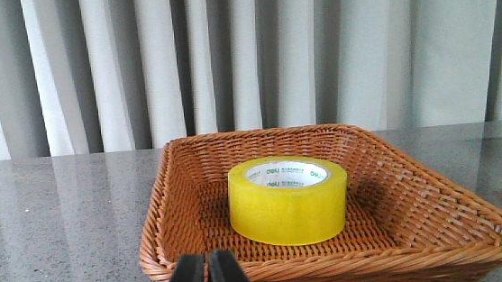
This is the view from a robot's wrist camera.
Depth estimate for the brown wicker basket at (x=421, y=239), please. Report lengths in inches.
14.2 inches.
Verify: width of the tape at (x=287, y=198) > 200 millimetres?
No.
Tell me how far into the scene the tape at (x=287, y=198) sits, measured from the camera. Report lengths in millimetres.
376 millimetres.
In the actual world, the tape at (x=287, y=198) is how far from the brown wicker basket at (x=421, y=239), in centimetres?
11.2 centimetres.
